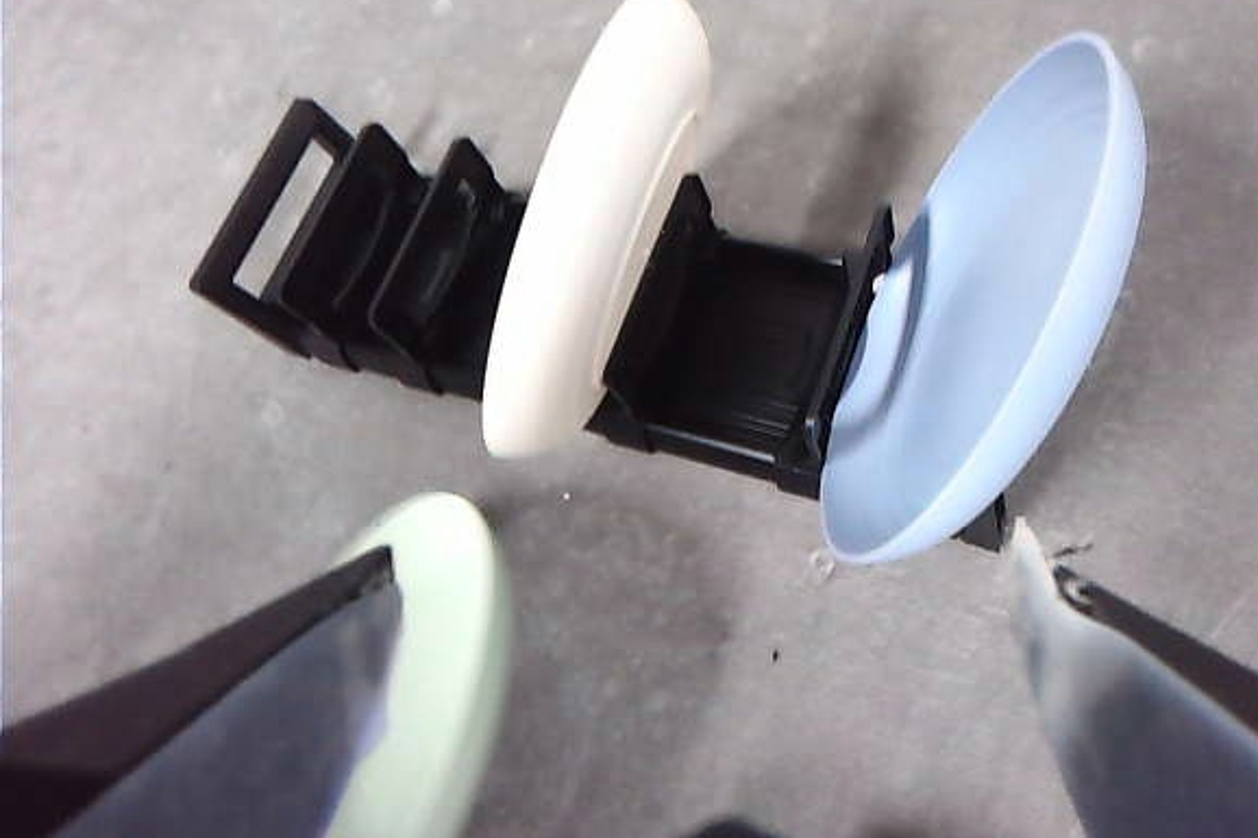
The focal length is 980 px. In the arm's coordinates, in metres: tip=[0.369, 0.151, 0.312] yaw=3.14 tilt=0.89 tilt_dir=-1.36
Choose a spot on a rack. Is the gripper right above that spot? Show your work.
Rack: pixel (717, 358)
Where the gripper would land: (891, 794)
Error right in the picture ≈ -0.065 m
Error up in the picture ≈ 0.193 m
Picture right, in the arm's axes = (cos(yaw), sin(yaw)) = (cos(3.14), sin(3.14)) = (-1.000, 0.002)
Picture up, in the arm's axes = (-sin(yaw), cos(yaw)) = (-0.002, -1.000)
Move = error right · picture right + error up · picture up = -0.065 · (-1.000, 0.002) + 0.193 · (-0.002, -1.000) = (0.065, -0.193) m
New position = tip + move = (0.369, 0.151) + (0.065, -0.193) = (0.434, -0.042) m
Distance to move = √(0.065² + (-0.193)²) = 0.204 m
Lined up (within 0.02 m)? 0.204 ≥ 0.02, so no
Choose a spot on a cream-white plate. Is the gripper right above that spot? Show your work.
Cream-white plate: pixel (595, 212)
Where the gripper would land: (891, 794)
Error right in the picture ≈ -0.065 m
Error up in the picture ≈ 0.155 m
Picture right, in the arm's axes = (cos(yaw), sin(yaw)) = (cos(3.14), sin(3.14)) = (-1.000, 0.002)
Picture up, in the arm's axes = (-sin(yaw), cos(yaw)) = (-0.002, -1.000)
Move = error right · picture right + error up · picture up = -0.065 · (-1.000, 0.002) + 0.155 · (-0.002, -1.000) = (0.065, -0.155) m
New position = tip + move = (0.369, 0.151) + (0.065, -0.155) = (0.434, -0.004) m
Distance to move = √(0.065² + (-0.155)²) = 0.168 m
Lined up (within 0.02 m)? 0.168 ≥ 0.02, so no
